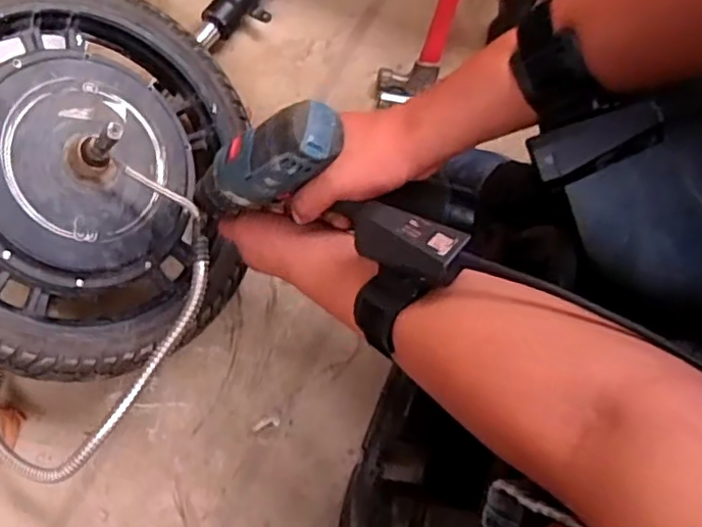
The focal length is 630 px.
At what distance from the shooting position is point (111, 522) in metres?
0.579

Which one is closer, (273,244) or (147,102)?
(273,244)

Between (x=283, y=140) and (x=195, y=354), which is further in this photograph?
(x=195, y=354)

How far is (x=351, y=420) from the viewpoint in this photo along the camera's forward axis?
25.98 inches

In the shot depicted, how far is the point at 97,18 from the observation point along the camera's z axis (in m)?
0.575

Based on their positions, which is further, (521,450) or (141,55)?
(141,55)

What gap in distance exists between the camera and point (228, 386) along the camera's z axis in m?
0.640

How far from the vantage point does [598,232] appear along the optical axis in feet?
1.724

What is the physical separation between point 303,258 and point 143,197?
0.608ft

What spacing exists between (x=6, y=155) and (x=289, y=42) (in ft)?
1.354

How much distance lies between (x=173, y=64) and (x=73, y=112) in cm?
13.6

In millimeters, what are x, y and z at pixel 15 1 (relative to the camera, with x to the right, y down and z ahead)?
(-304, -240, 520)

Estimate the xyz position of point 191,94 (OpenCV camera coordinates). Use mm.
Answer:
(-170, -178, 642)

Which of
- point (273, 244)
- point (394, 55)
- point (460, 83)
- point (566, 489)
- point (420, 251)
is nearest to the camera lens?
point (566, 489)

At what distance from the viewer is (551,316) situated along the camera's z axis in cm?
36.8

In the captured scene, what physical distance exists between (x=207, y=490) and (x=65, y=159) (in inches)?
13.63

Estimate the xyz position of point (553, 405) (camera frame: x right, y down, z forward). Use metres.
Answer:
(0.091, 0.068, 0.337)

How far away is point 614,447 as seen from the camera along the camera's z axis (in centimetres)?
29.9

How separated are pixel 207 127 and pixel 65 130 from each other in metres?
0.160

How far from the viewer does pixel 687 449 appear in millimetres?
277

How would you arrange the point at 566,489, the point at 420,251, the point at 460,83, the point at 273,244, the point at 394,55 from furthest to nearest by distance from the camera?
1. the point at 394,55
2. the point at 273,244
3. the point at 460,83
4. the point at 420,251
5. the point at 566,489

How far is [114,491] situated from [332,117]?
417 mm

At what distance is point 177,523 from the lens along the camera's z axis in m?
0.594
